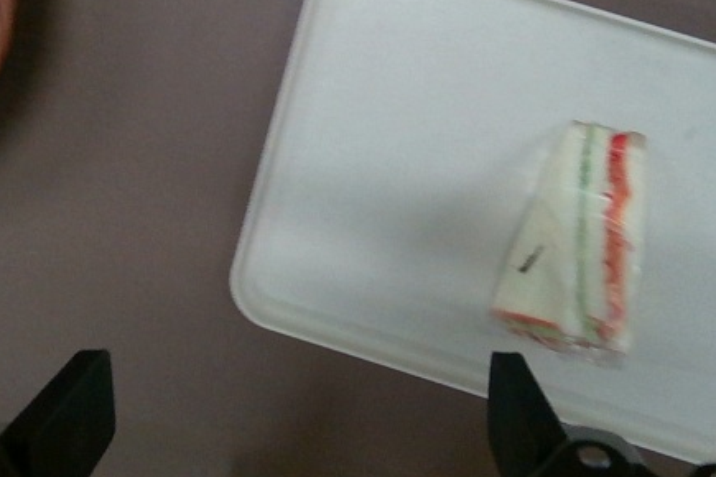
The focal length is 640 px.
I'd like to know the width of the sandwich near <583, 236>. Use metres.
About 0.075 metres
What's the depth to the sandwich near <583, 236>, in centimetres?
About 39.9 centimetres
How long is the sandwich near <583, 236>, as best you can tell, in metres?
About 0.150 metres
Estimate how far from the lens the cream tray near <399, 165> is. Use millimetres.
About 422 millimetres
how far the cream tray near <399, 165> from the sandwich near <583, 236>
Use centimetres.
About 12.4 centimetres
